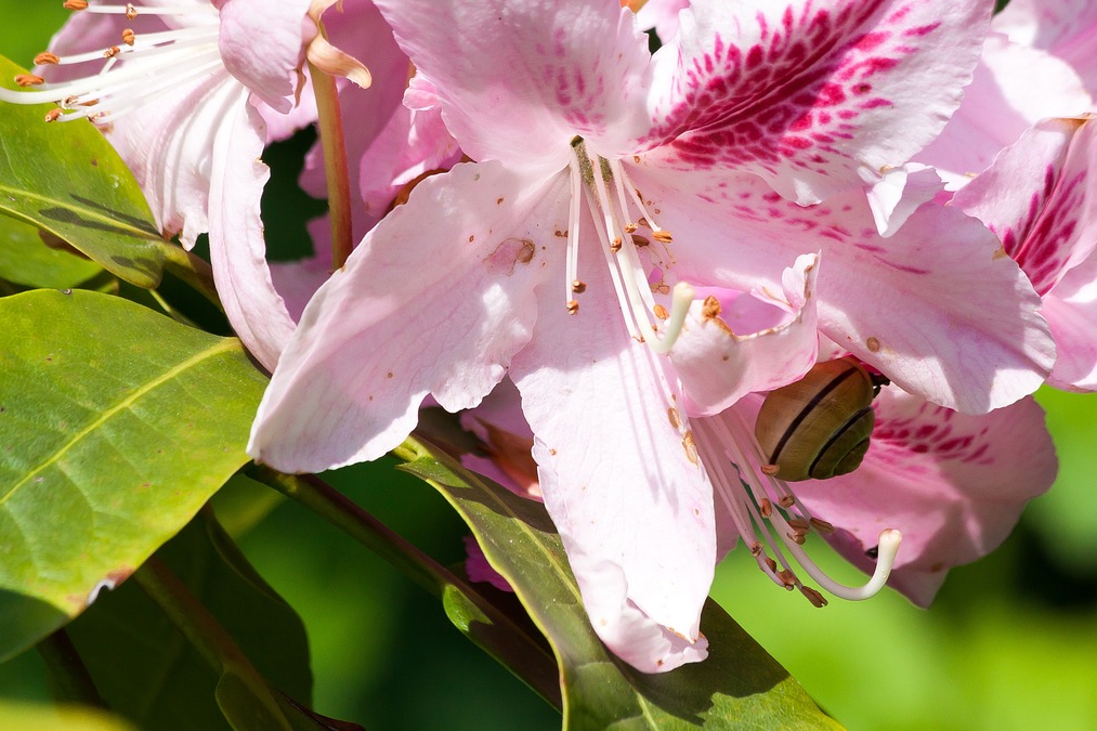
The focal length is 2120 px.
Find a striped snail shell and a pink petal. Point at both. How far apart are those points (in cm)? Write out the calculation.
Striped snail shell: at (819, 421), depth ≈ 23.2 cm
Pink petal: at (619, 478), depth ≈ 23.1 cm
Offset in the image plane ≈ 2.3 cm
Depth offset = 23.2 − 23.1 = 0.1 cm
Distance = √(offset in the image plane² + depth offset²) = √(2.3² + 0.1²) = 2.3 cm
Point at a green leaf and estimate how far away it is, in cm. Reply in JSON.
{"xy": [580, 649], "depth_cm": 22.0}
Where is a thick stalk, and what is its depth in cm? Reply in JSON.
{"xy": [334, 162], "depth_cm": 23.0}
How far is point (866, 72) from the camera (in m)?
0.217
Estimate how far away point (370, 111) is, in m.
0.246
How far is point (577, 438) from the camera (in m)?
0.232
